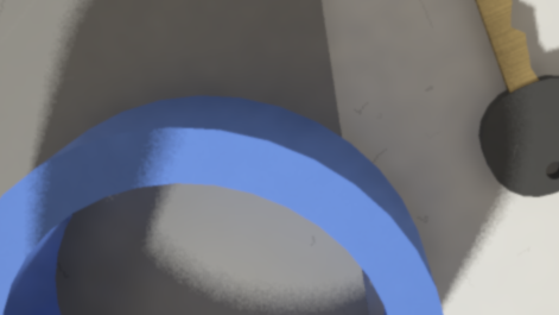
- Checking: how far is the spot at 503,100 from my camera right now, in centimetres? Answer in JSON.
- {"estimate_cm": 11.9}
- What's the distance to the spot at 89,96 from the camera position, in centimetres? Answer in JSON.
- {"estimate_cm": 12.7}
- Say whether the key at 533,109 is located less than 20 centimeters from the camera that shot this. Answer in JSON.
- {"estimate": true}
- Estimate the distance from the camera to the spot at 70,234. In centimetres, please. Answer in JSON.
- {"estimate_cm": 13.8}
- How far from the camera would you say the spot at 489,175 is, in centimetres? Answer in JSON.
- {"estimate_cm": 12.8}
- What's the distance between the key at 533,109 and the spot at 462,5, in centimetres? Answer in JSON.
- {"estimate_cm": 2.5}
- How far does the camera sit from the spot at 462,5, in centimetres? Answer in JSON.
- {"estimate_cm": 11.7}
